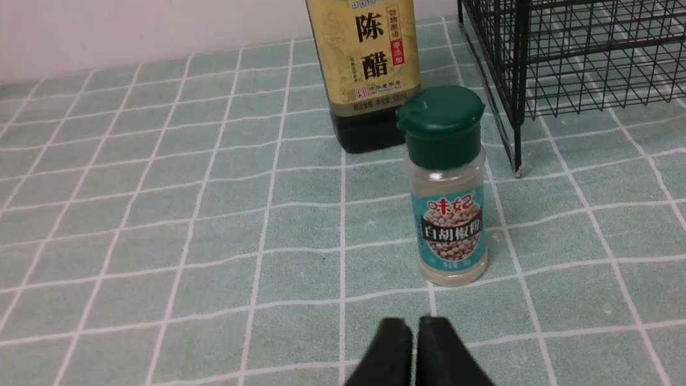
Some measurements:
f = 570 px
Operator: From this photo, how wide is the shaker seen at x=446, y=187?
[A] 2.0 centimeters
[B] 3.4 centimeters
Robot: [B] 3.4 centimeters
